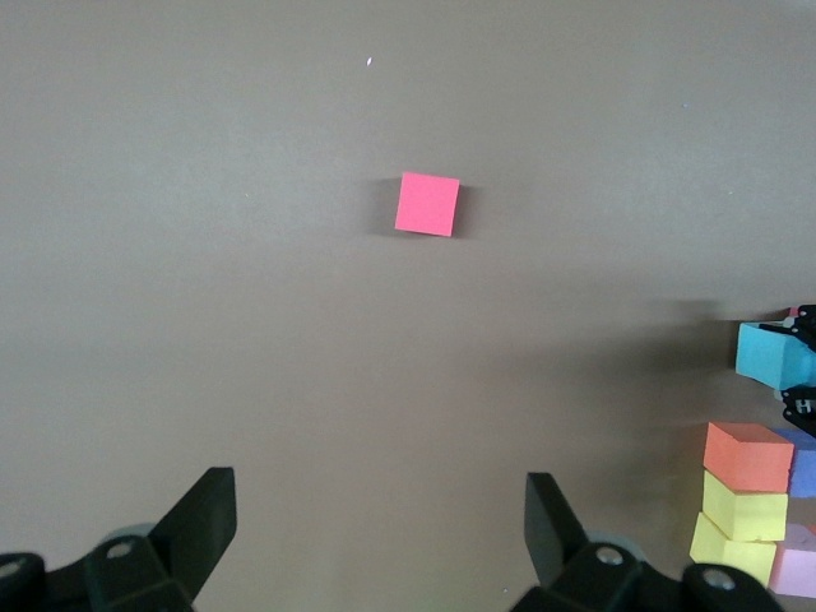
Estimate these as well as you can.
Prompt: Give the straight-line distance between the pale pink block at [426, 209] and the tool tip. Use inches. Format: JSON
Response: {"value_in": 15.5}

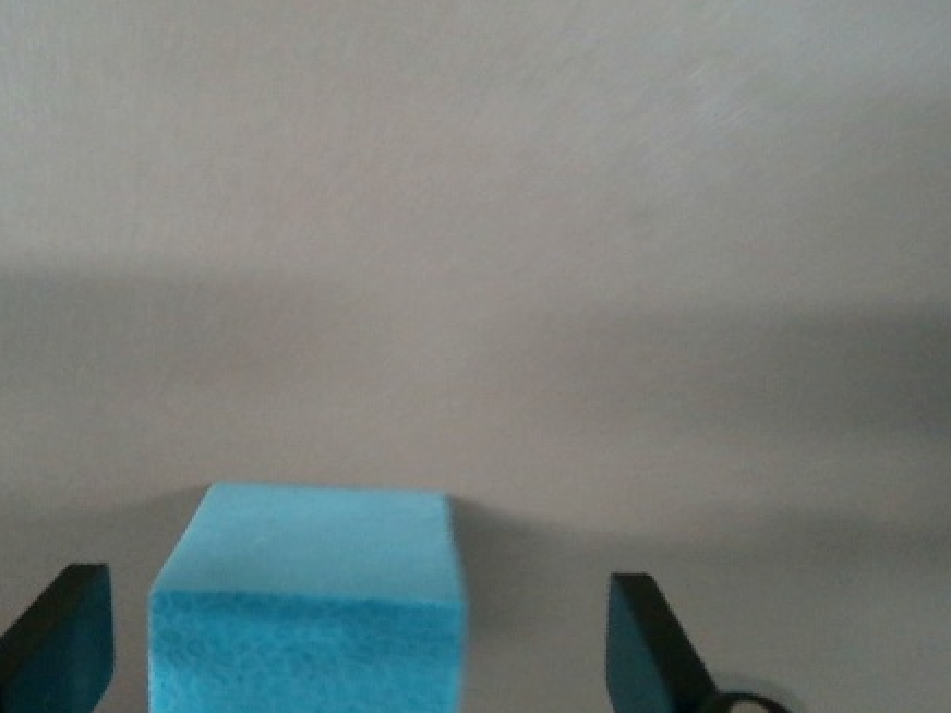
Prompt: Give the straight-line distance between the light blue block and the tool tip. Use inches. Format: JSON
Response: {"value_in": 1.0}

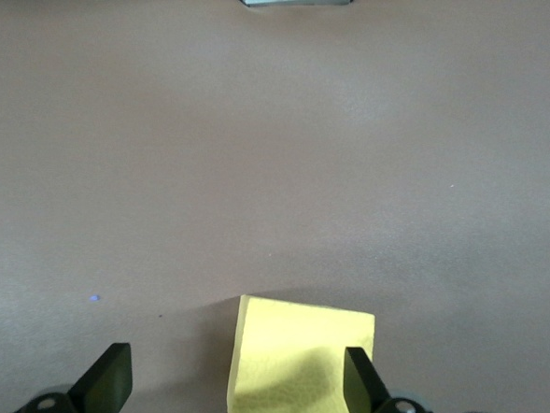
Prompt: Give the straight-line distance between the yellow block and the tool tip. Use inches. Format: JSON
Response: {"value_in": 0.9}

